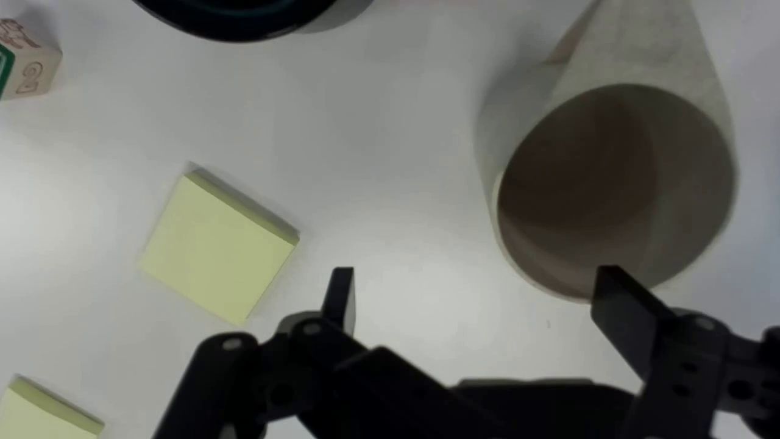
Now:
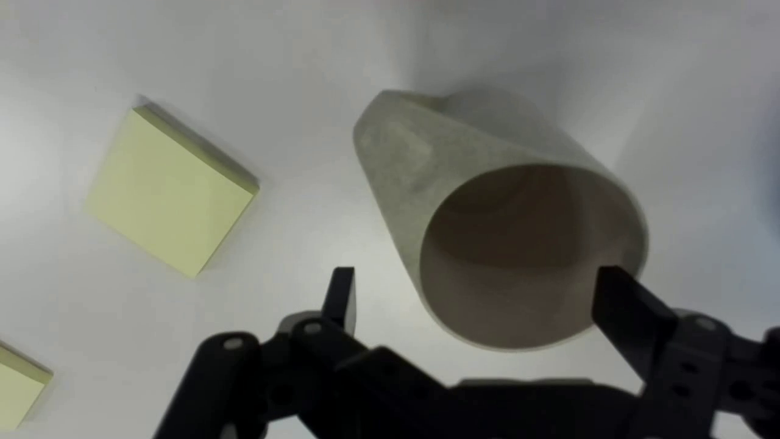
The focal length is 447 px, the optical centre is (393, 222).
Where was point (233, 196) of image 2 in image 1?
[274, 248]
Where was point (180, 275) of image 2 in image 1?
[226, 324]
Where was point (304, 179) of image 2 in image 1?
[341, 228]
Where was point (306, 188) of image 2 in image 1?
[342, 236]
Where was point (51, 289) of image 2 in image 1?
[105, 343]
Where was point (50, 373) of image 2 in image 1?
[102, 424]
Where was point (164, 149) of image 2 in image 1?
[212, 209]
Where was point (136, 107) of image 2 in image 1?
[187, 173]
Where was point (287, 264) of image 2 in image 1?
hidden
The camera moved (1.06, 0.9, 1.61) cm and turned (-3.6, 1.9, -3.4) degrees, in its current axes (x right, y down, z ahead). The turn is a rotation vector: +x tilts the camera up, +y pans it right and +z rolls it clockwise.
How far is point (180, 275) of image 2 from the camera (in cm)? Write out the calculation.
Match in image 1: (226, 324)
Lens distortion: small
Without the rotation = (226, 324) rotated by (3.6, -1.9, 3.4) degrees = (206, 286)
Parallax in x = 206 - 180 = 26 px
Pixels from centre = 206 - 393 = -187 px
Depth = (focal length * move right - pixels from centre * move ahead) / parallax = (447 * 1.06 - (-187) * 1.61) / 26 = (473.82 - (-301.07)) / 26 = 774.89 / 26 = 29.8 cm
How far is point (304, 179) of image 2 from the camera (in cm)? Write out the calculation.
Match in image 1: (341, 228)
Lens distortion: small
Without the rotation = (341, 228) rotated by (3.6, -1.9, 3.4) degrees = (326, 196)
Parallax in x = 326 - 304 = 22 px
Pixels from centre = 326 - 393 = -67 px
Depth = (focal length * move right - pixels from centre * move ahead) / parallax = (447 * 1.06 - (-67) * 1.61) / 22 = (473.82 - (-107.87)) / 22 = 581.69 / 22 = 26.4 cm
